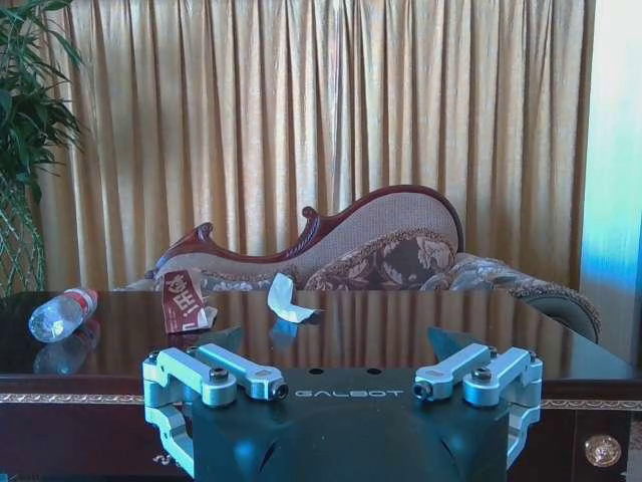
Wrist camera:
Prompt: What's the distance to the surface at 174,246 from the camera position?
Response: 213.5 centimetres.

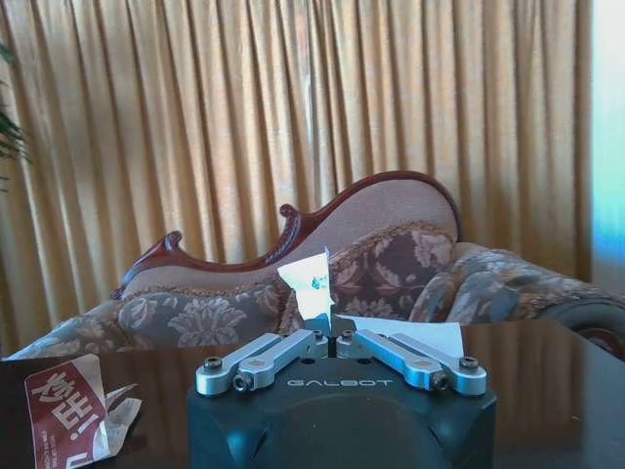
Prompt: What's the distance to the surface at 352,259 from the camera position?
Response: 156.9 centimetres.

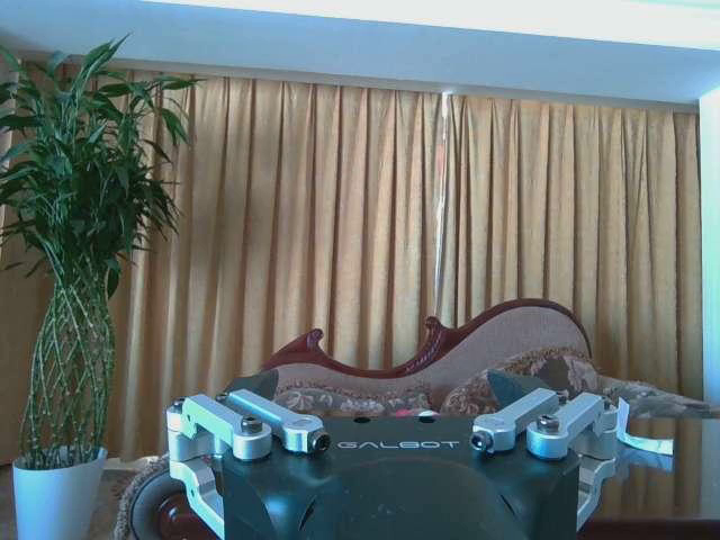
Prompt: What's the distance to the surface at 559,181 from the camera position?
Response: 283.7 centimetres.

